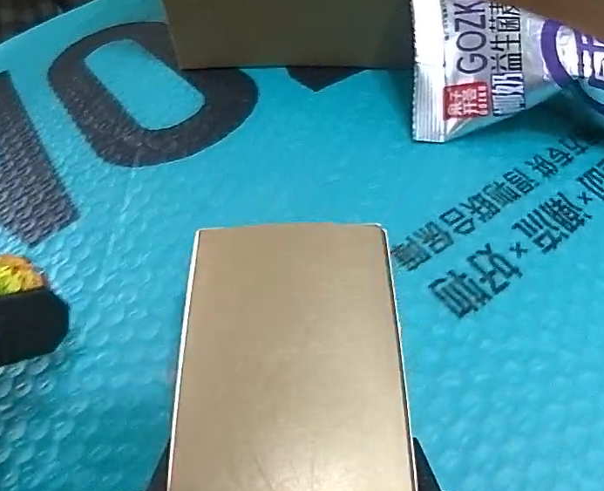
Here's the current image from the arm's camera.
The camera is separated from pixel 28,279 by fourteen centimetres.
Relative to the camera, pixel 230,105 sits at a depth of twenty-three centimetres.
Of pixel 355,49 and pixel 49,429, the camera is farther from pixel 355,49.
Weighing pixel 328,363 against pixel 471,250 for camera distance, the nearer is pixel 328,363.
